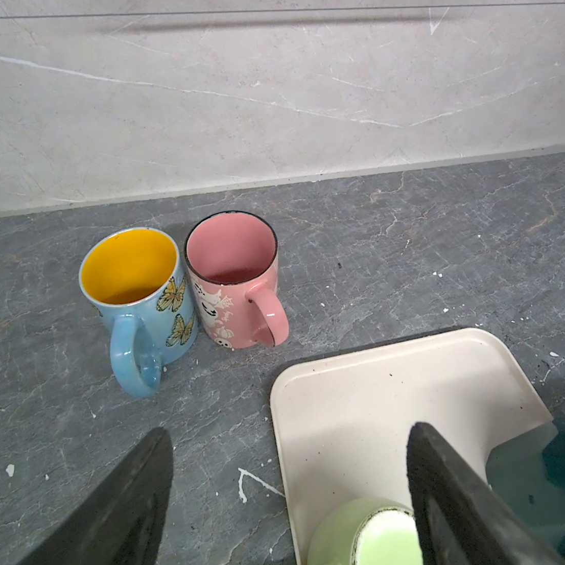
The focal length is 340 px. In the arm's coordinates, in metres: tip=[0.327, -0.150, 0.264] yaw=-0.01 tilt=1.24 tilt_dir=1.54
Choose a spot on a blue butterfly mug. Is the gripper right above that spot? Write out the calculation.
Blue butterfly mug: at (141, 303)
Going straight down, the gripper lands at: (276, 555)
Error right in the picture ≈ -0.114 m
Error up in the picture ≈ 0.141 m
Picture right, in the arm's axes = (cos(yaw), sin(yaw)) = (cos(-0.01), sin(-0.01)) = (1.000, -0.010)
Picture up, in the arm's axes = (-sin(yaw), cos(yaw)) = (0.010, 1.000)
Move = error right × picture right + error up × picture up = -0.114 × (1.000, -0.010) + 0.141 × (0.010, 1.000) = (-0.113, 0.142) m
Goal = tip + move = (0.327, -0.150) + (-0.113, 0.142) = (0.214, -0.008) m
Length of the move = √((-0.113)² + 0.142²) = 0.181 m
Lined up (within 0.02 m)? 0.181 ≥ 0.02, so no
